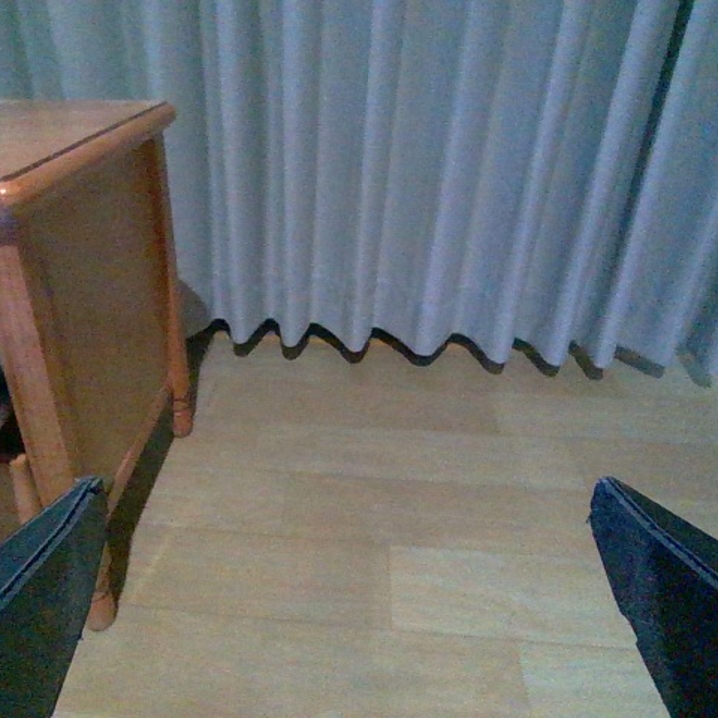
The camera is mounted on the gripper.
### remaining gripper advance to the nightstand at (44, 166)?
39.6 cm

### Could you work out how far sideways the hand must move to line up with the nightstand at (44, 166)?
Left by 20.4 cm

